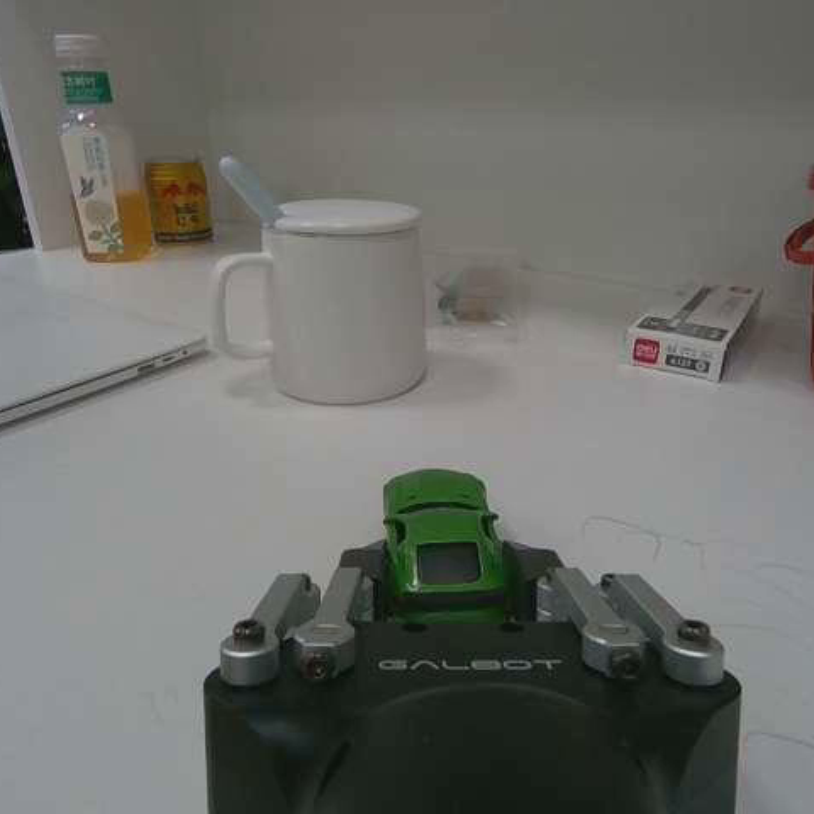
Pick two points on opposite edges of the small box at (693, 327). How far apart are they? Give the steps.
Physical size ≈ 5.8 cm
Opposite edges: (640, 316), (737, 336)
Size in pixels = √((737 - 640)² + (336 - 316)²) = 99 px
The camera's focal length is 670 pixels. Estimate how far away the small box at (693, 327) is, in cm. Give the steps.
Depth = focal length × physical size / size in pixels = 670 × 5.8 / 99 = 39.3 cm
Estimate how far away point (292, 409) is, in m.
0.353
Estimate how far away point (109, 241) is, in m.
0.656
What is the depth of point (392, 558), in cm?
19.7
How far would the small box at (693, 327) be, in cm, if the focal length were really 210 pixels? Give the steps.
Depth = focal length × physical size / size in pixels = 210 × 5.8 / 99 = 12.3 cm
